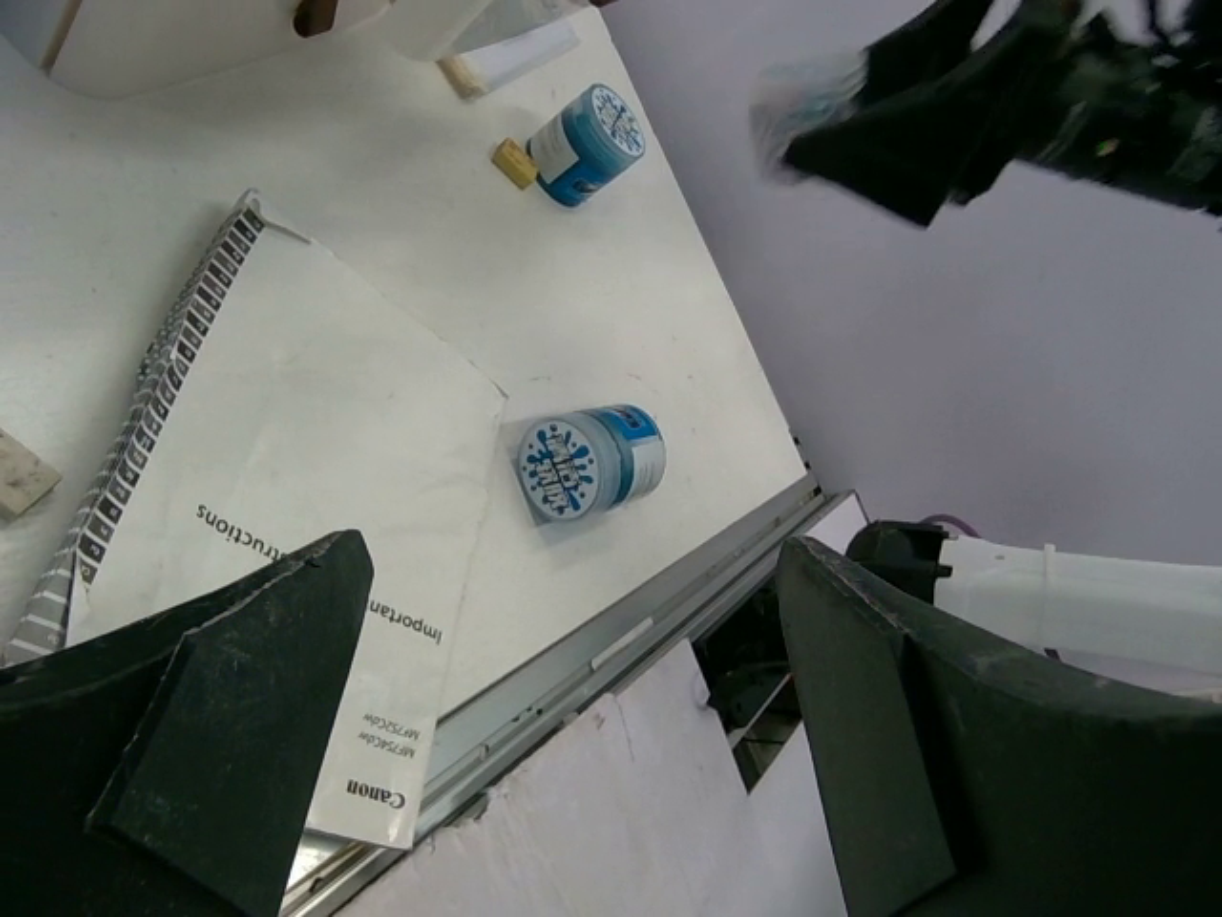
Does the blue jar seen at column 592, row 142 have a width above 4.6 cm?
yes

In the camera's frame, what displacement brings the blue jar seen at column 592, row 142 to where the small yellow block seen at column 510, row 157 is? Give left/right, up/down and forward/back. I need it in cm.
6.0 cm left, 1.2 cm down, 0.3 cm back

